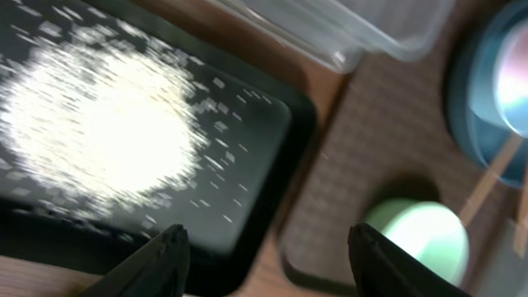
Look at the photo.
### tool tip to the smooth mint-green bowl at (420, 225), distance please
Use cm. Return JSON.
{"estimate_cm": 30.8}

